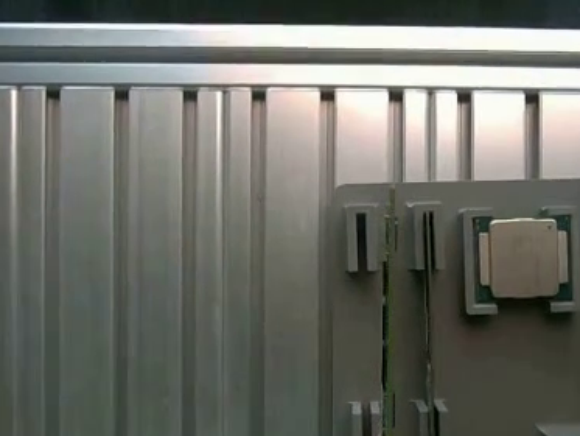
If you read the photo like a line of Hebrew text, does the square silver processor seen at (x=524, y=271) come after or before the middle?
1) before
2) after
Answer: 1)
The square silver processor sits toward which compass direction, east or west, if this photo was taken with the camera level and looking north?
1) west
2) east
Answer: 2)
